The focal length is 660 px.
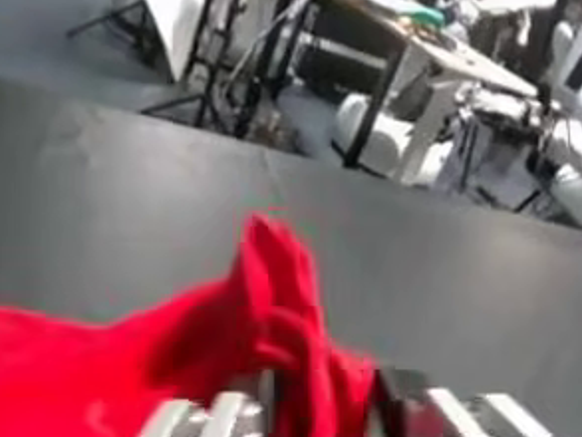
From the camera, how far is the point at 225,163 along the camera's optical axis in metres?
0.601

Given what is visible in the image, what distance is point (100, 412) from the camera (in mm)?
280

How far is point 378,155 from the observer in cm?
292.7

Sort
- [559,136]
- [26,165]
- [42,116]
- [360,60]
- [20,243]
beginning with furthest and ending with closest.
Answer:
[360,60]
[559,136]
[42,116]
[26,165]
[20,243]

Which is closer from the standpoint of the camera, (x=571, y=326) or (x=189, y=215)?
(x=189, y=215)

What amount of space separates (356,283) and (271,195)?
12.3cm

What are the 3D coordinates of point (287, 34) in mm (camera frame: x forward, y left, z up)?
(3831, 23, 1071)

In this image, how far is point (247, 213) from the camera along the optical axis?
53.4 centimetres

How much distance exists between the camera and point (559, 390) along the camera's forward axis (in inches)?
19.04

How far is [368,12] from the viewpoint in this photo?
1916mm

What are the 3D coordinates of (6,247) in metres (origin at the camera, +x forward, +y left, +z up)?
(0.387, 0.168, -0.017)

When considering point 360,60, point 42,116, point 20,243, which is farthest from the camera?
point 360,60

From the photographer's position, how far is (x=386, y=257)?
22.13 inches

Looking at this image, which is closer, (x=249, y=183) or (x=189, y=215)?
(x=189, y=215)

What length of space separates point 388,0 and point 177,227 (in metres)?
1.669

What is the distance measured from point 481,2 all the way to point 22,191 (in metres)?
2.542

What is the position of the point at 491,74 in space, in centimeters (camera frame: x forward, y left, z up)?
(173.3, -53.4, 38.2)

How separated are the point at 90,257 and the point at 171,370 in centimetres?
14.6

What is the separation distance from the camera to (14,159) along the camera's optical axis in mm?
472

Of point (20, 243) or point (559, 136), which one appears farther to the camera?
point (559, 136)

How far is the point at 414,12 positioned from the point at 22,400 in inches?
71.34

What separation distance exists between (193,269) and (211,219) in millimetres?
72

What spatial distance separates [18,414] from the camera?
0.262 meters
